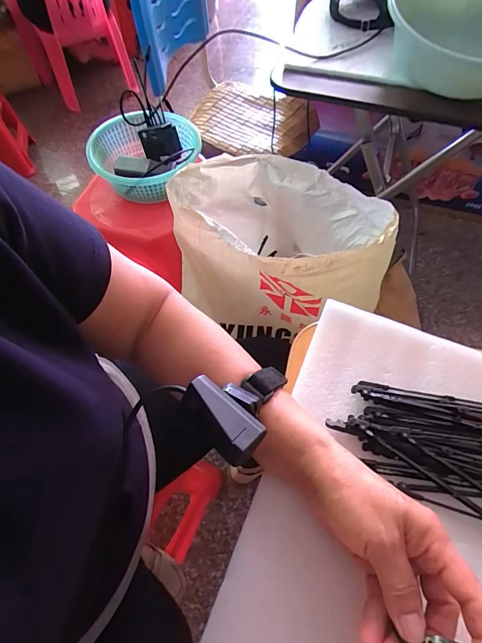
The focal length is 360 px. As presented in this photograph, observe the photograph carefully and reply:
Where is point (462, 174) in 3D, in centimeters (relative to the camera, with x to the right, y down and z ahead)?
(79.1, -52.5, 129.6)

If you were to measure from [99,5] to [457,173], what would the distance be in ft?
6.049

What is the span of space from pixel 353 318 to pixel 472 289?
3.696 ft

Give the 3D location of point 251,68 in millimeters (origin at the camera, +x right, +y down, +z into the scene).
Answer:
(59, -1472, 2111)

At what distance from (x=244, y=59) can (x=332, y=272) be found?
2.071 m

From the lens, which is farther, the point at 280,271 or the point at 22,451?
the point at 280,271

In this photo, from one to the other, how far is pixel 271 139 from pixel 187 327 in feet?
2.940

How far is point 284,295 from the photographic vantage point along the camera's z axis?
62.7 centimetres

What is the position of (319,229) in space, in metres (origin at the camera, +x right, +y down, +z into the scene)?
(0.157, -0.184, 0.722)

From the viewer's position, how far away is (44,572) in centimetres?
21.7

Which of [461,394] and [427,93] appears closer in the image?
[461,394]

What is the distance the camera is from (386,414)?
340 mm

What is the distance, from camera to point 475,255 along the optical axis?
1375mm

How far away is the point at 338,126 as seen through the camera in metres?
1.298

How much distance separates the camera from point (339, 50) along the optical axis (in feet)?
2.397

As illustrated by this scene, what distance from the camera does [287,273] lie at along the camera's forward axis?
1.777ft

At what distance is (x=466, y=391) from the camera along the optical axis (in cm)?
35.6

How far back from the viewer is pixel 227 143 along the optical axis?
3.461 feet

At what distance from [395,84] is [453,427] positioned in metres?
0.659

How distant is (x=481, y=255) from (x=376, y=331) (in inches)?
50.34

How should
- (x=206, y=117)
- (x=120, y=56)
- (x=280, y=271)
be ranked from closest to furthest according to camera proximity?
(x=280, y=271) → (x=206, y=117) → (x=120, y=56)

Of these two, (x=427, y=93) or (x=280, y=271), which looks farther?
(x=427, y=93)

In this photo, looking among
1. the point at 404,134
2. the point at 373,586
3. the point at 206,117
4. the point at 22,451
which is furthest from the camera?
the point at 404,134
